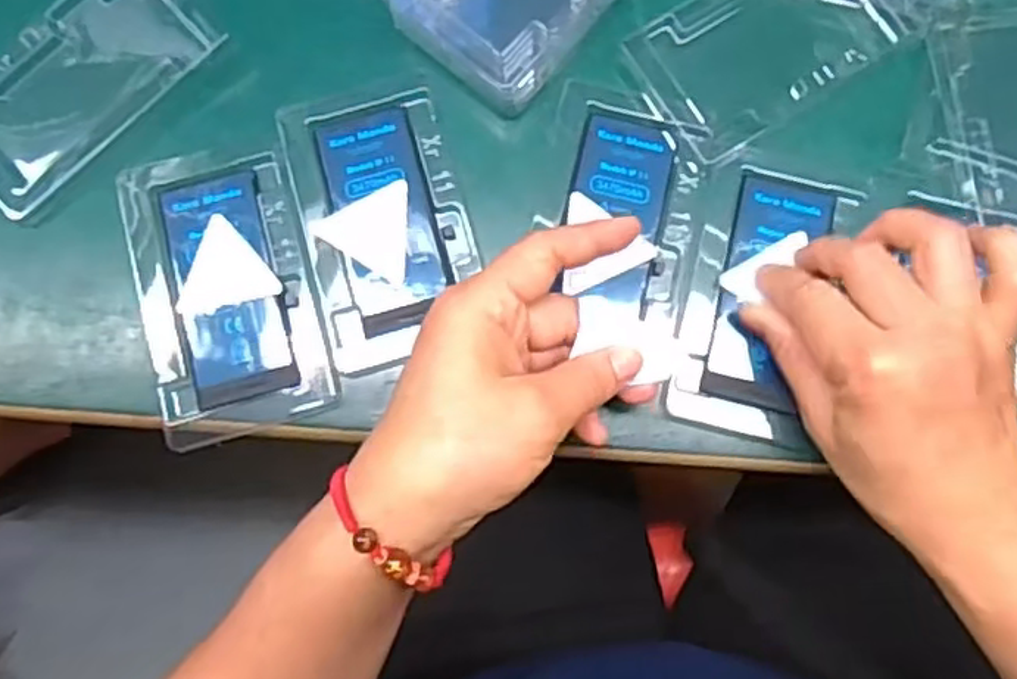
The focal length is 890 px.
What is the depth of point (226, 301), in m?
0.388
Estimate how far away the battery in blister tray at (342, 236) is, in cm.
40.0
